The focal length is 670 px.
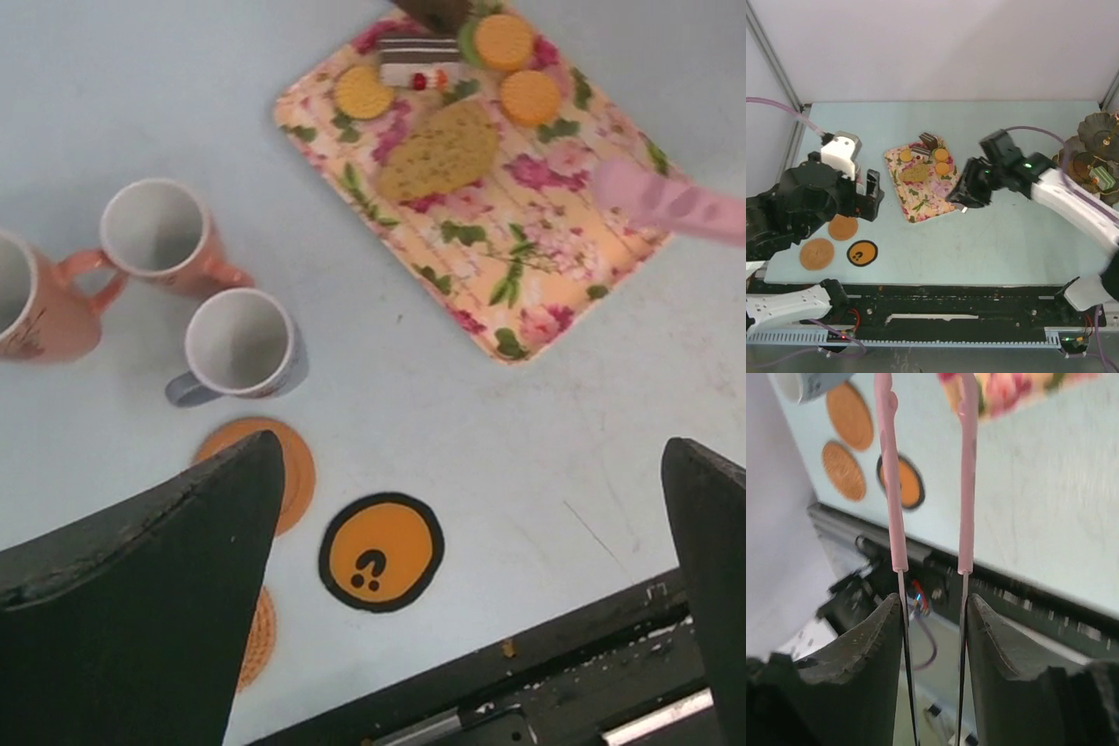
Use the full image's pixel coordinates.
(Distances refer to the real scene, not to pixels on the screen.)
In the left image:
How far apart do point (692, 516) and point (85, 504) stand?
1.610ft

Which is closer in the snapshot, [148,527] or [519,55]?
[148,527]

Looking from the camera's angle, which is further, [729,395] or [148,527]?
[729,395]

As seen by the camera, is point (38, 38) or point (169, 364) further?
point (38, 38)

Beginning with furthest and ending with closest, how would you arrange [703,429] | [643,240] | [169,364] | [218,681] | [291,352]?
[169,364] > [643,240] > [703,429] > [291,352] > [218,681]

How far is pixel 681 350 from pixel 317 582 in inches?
12.61

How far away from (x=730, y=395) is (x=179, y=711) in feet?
1.550

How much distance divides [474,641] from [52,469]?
1.099 ft

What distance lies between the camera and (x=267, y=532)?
14.8 centimetres

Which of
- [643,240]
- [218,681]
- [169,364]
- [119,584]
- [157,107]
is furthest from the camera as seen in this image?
[157,107]

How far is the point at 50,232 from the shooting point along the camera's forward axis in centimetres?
57.6

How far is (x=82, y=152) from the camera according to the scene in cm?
58.7

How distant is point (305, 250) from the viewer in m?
0.541

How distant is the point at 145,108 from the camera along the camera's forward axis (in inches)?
23.13

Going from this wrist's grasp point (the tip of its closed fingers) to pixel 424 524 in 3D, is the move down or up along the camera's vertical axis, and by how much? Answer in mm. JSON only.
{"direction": "down", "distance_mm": 92}

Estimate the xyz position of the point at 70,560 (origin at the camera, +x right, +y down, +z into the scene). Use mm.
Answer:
(-36, 23, 87)

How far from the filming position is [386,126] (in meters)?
0.549

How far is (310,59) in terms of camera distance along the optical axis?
22.65 inches

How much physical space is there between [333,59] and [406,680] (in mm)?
485

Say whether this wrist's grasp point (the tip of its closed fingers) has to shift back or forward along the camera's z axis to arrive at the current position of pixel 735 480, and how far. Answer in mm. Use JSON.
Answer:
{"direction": "back", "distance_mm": 45}

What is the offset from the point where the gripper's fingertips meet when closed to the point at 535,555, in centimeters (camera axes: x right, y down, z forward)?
(9.6, 11.4, 32.1)

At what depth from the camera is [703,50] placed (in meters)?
0.528

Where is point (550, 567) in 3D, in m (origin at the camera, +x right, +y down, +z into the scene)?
(0.128, 0.140, 0.466)

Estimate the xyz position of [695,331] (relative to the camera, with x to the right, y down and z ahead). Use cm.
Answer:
(24.8, -3.2, 48.3)

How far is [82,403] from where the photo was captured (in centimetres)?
54.1

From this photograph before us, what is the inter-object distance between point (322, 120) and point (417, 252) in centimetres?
14.0

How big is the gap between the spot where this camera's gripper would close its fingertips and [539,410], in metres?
0.357
